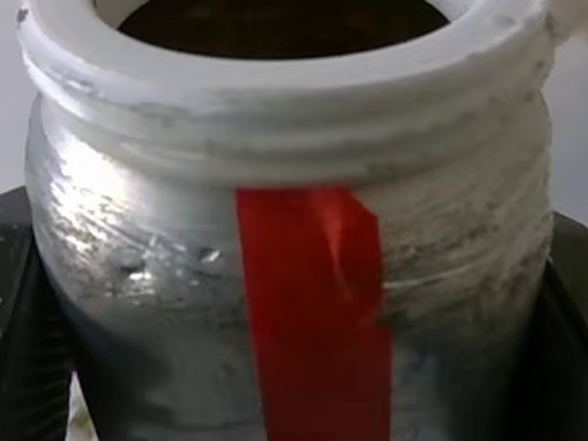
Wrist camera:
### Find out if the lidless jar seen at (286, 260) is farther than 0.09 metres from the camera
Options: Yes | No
No

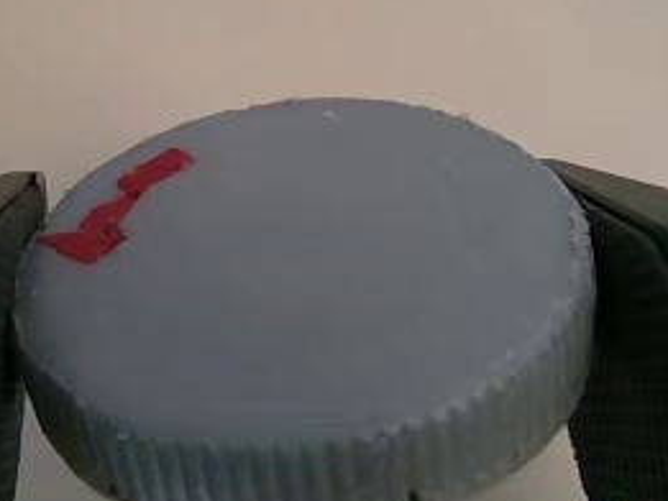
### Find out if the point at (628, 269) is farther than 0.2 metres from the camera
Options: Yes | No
No

